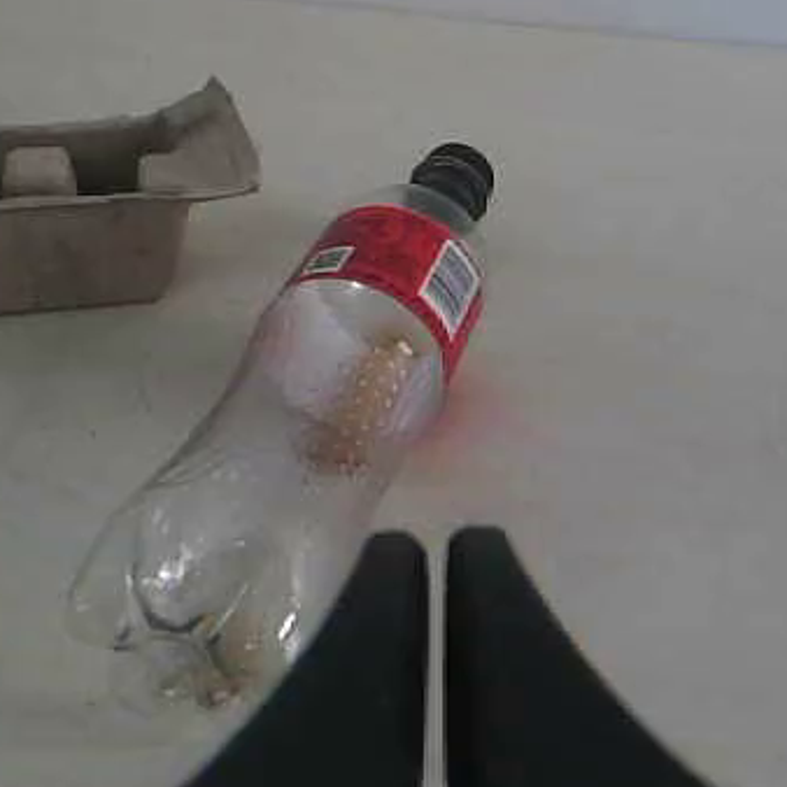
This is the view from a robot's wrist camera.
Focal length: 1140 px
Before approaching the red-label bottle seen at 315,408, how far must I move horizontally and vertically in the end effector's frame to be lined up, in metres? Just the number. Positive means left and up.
(0.035, -0.070)
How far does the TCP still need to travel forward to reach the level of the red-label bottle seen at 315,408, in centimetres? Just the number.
19.6
